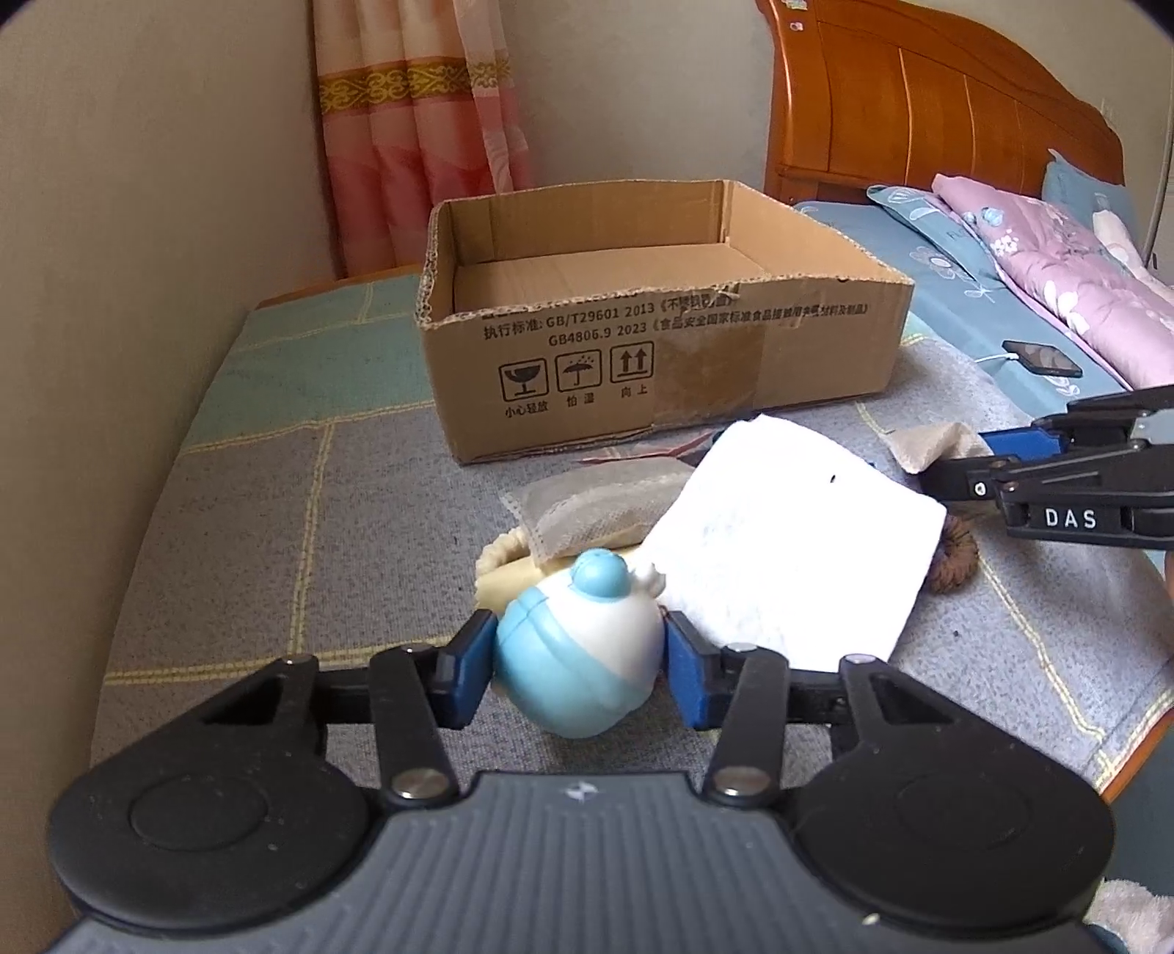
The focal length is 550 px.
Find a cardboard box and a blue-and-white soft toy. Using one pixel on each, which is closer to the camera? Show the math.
Cardboard box: pixel (585, 312), depth: about 21.2 cm
Blue-and-white soft toy: pixel (580, 641), depth: about 12.8 cm
Comparison: 12.8 < 21.2
Closer: blue-and-white soft toy
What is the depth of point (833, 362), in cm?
25.9
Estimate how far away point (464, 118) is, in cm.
66.7
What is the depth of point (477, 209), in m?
0.383
